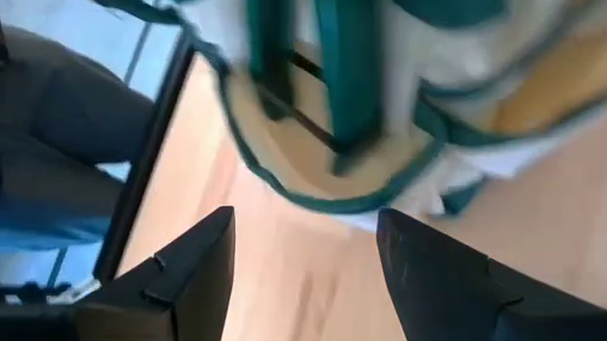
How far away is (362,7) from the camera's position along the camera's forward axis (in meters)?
0.08

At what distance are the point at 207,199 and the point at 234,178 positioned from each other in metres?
0.03

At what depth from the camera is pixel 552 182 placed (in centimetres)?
16.7

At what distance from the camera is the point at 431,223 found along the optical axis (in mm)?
188

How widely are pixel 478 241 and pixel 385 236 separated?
0.301ft

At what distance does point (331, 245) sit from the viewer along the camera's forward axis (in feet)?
0.70

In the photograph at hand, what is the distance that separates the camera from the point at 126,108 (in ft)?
2.44

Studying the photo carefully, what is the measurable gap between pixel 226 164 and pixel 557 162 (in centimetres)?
18.9

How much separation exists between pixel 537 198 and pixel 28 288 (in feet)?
1.74

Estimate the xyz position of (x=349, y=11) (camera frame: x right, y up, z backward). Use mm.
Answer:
(9, 32, -79)

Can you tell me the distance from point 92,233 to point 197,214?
59.8cm

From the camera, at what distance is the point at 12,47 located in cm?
57.0

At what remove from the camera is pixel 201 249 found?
7.6cm

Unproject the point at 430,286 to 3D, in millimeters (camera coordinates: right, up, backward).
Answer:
(26, -23, -81)

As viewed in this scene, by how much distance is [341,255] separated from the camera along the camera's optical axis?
0.682 feet

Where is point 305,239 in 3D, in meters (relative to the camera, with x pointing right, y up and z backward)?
(0.001, -0.039, -0.221)

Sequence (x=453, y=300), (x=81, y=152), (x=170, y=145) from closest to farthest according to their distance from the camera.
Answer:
(x=453, y=300)
(x=170, y=145)
(x=81, y=152)

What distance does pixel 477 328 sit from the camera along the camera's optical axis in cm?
6.7

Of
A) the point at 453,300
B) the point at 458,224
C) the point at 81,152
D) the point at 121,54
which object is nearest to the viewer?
the point at 453,300

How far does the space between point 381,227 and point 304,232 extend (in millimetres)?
120

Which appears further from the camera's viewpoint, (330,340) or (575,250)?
(330,340)

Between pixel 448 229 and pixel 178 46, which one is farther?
pixel 178 46

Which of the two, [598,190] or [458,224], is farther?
[458,224]
